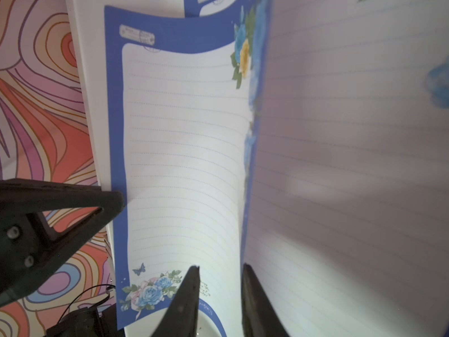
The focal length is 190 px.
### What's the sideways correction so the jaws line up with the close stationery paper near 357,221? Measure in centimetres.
6 right

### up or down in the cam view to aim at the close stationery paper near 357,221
up

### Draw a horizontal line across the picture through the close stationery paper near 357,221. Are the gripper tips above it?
no

